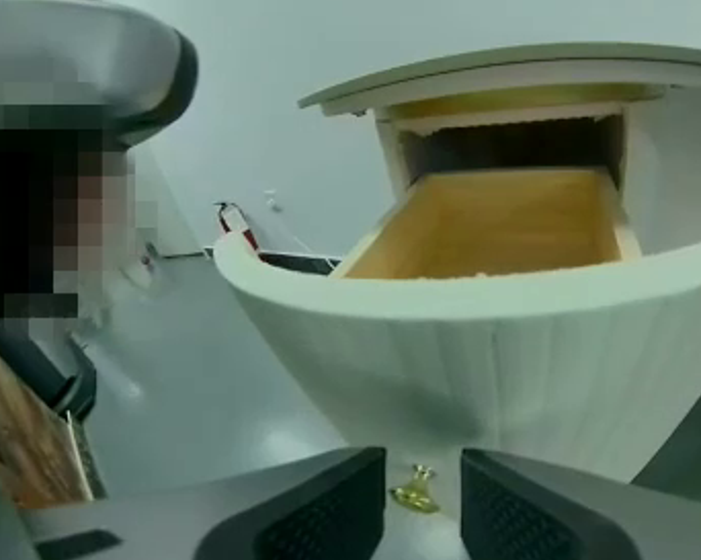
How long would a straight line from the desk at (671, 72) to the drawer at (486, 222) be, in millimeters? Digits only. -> 270
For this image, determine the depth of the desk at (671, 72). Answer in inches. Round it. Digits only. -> 4
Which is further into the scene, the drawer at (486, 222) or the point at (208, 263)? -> point at (208, 263)
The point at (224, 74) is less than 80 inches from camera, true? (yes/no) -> yes
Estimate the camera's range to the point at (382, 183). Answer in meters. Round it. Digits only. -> 1.11
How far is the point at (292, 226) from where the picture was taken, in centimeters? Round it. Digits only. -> 164
